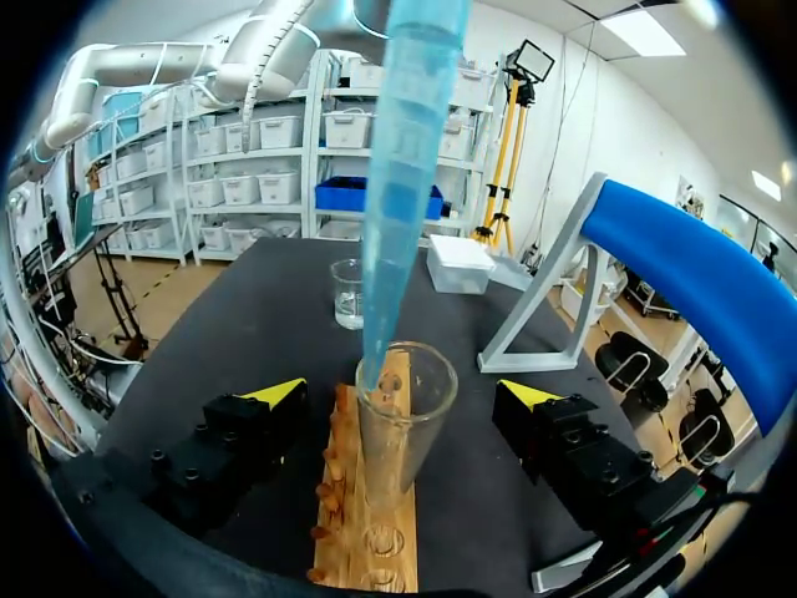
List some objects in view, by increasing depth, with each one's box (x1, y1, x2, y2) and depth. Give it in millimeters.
- glass beaker: [330, 259, 364, 330], 362 mm
- white storage bin: [427, 235, 494, 294], 456 mm
- white storage bin: [350, 57, 385, 88], 1201 mm
- white storage bin: [451, 69, 494, 110], 1265 mm
- white storage bin: [324, 108, 372, 148], 1357 mm
- white storage bin: [224, 122, 260, 153], 1364 mm
- white storage bin: [196, 127, 227, 157], 1371 mm
- white storage bin: [258, 116, 301, 150], 1413 mm
- white storage bin: [438, 118, 473, 161], 1433 mm
- white storage bin: [188, 179, 224, 208], 1530 mm
- blue plastic bin: [315, 177, 443, 219], 1572 mm
- white storage bin: [220, 176, 259, 206], 1581 mm
- white storage bin: [257, 171, 299, 204], 1607 mm
- white storage bin: [200, 225, 229, 252], 1790 mm
- white storage bin: [562, 280, 609, 326], 1844 mm

